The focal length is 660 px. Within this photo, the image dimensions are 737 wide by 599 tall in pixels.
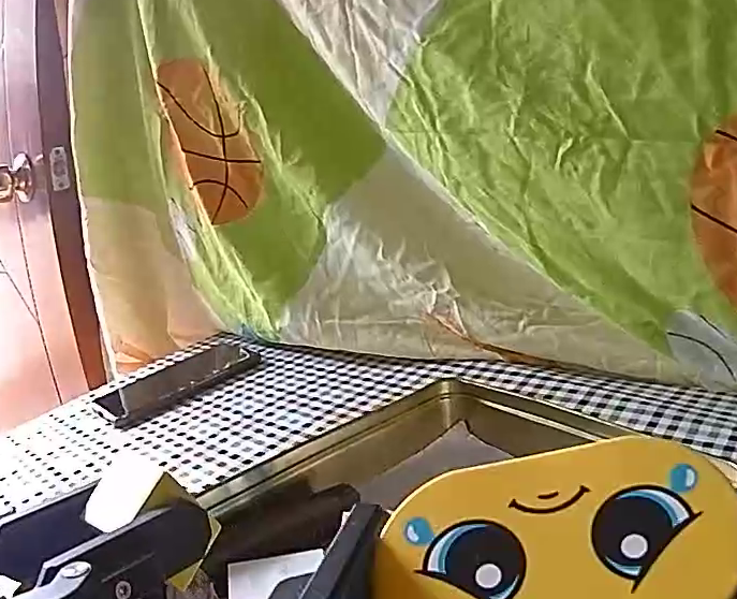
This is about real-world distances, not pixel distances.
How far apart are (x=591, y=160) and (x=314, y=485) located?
26.0 centimetres

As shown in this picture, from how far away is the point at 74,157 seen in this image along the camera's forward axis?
2.291ft

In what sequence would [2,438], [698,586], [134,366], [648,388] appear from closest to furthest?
[698,586]
[648,388]
[2,438]
[134,366]

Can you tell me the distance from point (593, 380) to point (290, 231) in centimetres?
29.2

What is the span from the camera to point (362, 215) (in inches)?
21.40

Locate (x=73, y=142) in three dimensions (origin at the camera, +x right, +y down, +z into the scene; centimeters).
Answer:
(-34.9, -17.8, 69.3)

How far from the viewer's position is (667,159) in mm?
367

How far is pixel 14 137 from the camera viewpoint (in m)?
0.783

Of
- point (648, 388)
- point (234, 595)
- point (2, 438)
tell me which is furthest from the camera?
point (2, 438)

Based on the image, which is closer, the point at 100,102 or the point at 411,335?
the point at 411,335

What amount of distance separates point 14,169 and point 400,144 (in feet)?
1.921

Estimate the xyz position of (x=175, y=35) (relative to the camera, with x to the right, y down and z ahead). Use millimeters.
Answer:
(-202, -252, 593)

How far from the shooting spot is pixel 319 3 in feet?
1.615

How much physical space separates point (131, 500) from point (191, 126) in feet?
1.628

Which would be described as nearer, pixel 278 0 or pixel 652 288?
pixel 652 288

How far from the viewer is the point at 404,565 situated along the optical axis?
0.101 meters

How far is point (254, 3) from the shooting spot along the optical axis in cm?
55.1

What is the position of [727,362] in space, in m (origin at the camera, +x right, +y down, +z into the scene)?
(0.242, 0.042, 0.399)

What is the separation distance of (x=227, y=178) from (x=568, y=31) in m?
0.341

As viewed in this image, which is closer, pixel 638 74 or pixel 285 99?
pixel 638 74

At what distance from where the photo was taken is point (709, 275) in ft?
1.216

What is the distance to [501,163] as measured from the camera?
1.455 feet

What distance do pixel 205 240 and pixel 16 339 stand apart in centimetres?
51.6
